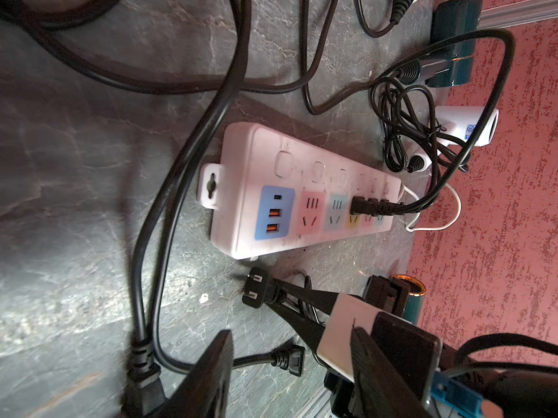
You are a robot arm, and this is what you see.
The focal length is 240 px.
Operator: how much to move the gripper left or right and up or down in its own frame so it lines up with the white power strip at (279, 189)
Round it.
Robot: Move the gripper 1 centimetre left and 3 centimetres up.
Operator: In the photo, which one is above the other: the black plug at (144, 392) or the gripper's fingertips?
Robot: In the photo, the gripper's fingertips are above the black plug at (144, 392).
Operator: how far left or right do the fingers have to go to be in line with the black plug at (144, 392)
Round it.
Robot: From here, 8 centimetres left.
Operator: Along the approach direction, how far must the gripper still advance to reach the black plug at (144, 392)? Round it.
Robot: Roughly 1 centimetre ahead of the tips.
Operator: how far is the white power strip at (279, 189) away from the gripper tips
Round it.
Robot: Roughly 9 centimetres.
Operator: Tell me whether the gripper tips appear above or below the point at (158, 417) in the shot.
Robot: In the shot, the gripper tips are above the point at (158, 417).
